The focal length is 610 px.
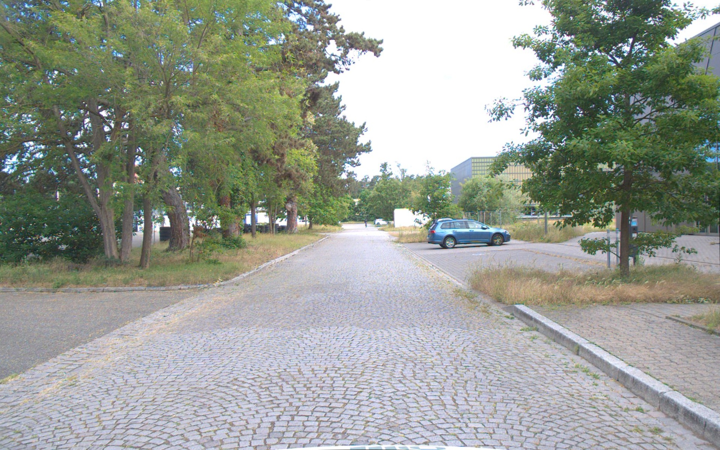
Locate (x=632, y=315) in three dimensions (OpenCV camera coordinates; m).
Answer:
(3.80, 1.28, 8.65)

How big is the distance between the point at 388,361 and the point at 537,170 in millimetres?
8034

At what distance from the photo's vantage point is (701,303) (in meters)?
9.63

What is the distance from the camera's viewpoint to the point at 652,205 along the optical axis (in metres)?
11.3

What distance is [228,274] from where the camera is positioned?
1738 centimetres

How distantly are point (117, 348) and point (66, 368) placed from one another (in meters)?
0.94

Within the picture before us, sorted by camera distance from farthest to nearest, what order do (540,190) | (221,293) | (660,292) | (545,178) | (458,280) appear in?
(458,280) > (221,293) > (545,178) > (540,190) > (660,292)

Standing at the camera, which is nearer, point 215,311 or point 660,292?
point 660,292

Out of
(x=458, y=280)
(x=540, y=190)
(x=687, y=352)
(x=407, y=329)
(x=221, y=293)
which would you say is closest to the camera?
(x=687, y=352)

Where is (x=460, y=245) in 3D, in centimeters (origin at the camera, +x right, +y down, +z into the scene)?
(534, 132, 3415)

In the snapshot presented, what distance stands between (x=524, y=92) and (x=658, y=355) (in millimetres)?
6795

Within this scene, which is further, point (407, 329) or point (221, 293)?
point (221, 293)

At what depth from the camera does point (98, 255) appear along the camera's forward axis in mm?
17978

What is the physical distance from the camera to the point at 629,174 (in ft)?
39.9

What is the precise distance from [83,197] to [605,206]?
637 inches

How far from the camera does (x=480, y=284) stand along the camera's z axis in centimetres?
1290

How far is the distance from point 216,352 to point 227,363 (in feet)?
2.00

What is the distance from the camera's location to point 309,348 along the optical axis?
24.3ft

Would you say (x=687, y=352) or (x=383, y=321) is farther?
(x=383, y=321)

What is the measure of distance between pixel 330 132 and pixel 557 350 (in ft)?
139

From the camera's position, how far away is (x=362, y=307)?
35.5ft

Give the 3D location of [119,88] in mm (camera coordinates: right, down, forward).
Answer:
(-5323, -2736, 13106)

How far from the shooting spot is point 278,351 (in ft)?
23.7
